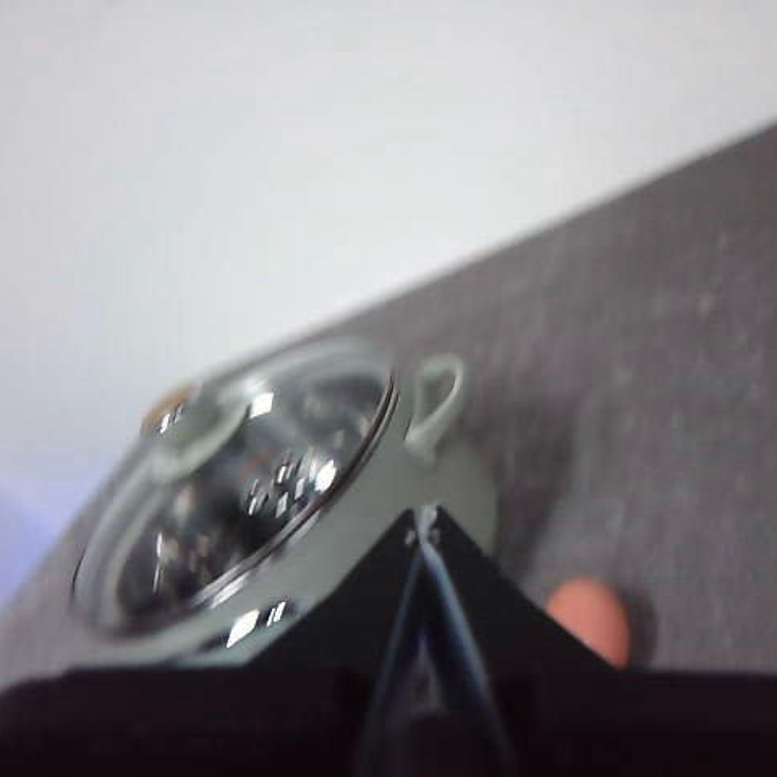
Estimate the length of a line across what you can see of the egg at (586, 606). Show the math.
Real size ≈ 4.1 cm
Opposite edges: (560, 586), (630, 640)
Size in pixels = √((630 − 560)² + (640 − 586)²) = 88 px
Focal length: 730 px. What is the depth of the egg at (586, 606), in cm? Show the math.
Depth = focal length × real size / size in pixels = 730 × 4.1 / 88 = 34.0 cm
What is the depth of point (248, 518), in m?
0.491
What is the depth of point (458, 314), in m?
0.758
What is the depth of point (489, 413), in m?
0.589
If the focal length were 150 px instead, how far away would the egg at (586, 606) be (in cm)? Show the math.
Depth = focal length × real size / size in pixels = 150 × 4.1 / 88 = 7.0 cm
